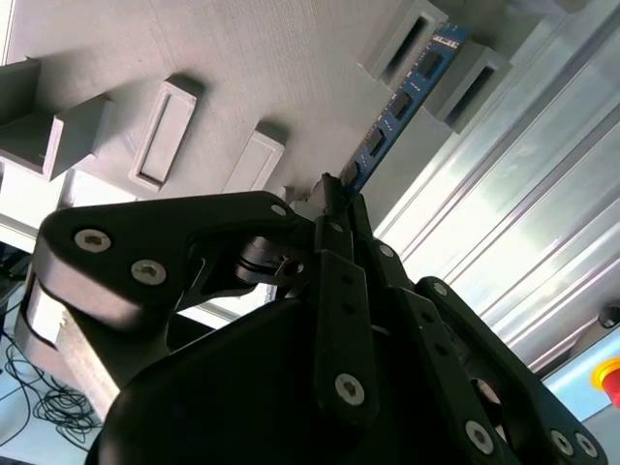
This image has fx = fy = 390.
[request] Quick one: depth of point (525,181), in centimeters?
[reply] Roughly 21.9 cm from the viewpoint.
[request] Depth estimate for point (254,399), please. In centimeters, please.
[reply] About 6.5 cm from the camera.
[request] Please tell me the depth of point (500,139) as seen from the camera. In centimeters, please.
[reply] 20.6 cm.
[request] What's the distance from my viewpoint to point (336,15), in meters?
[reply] 0.170 m, roughly.
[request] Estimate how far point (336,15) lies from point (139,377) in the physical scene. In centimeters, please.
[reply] The distance is about 16.7 cm.
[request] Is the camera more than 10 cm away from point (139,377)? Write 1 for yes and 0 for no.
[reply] 0
